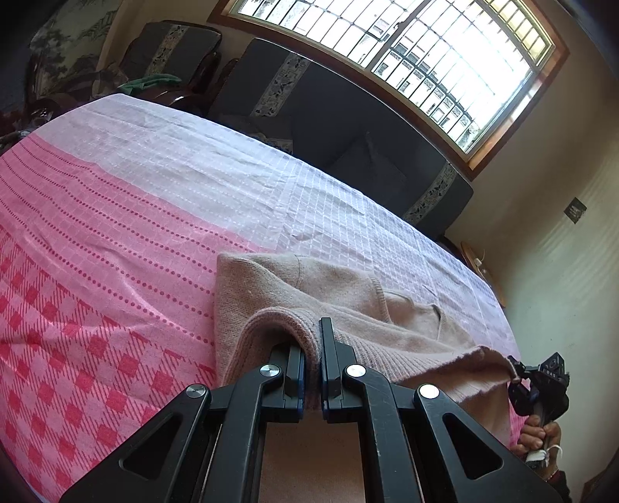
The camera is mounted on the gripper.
Which has the lower depth value, pixel (465, 112) or pixel (509, 226)?
a: pixel (509, 226) b: pixel (465, 112)
-> b: pixel (465, 112)
how far away is pixel (475, 147) from the camera in this shot
a: 230.5 centimetres b: 68.0 centimetres c: 125.2 centimetres
-> c: 125.2 centimetres
Which has the larger depth value, pixel (361, 332) or pixel (214, 89)?
a: pixel (214, 89) b: pixel (361, 332)
-> a: pixel (214, 89)
So how far is pixel (214, 89) from pixel (436, 207)?
a: 78.9 centimetres b: 139.5 centimetres c: 246.9 centimetres
-> b: 139.5 centimetres
What depth does the camera see pixel (348, 154) at?
a: 104.0 centimetres b: 65.0 centimetres
-> a: 104.0 centimetres
Depth estimate for pixel (436, 207), please.
a: 218.2 centimetres b: 125.0 centimetres
-> b: 125.0 centimetres
